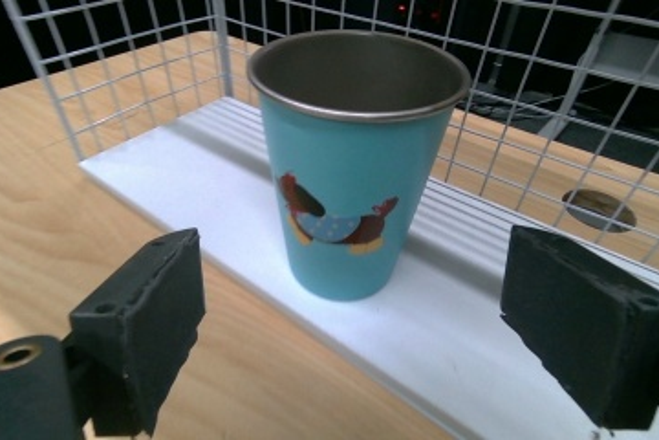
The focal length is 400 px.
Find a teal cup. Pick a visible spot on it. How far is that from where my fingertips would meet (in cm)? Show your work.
Where the fingertips would meet: pixel (351, 243), depth ≈ 11.2 cm
Teal cup: pixel (361, 90), depth ≈ 19.5 cm
Forward = object depth - fingertip depth = 19.5 - 11.2 = 8.3 cm
Right of the fingertips ≈ 1.2 cm
Down from the fingertips ≈ -7.0 cm
Distance = sqrt(forward^2 + right^2 + down^2) = sqrt(8.3^2 + 1.2^2 + (-7.0)^2) = 10.9 cm
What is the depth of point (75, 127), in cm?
36.7
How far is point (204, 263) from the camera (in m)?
0.250
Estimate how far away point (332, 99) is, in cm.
19.6
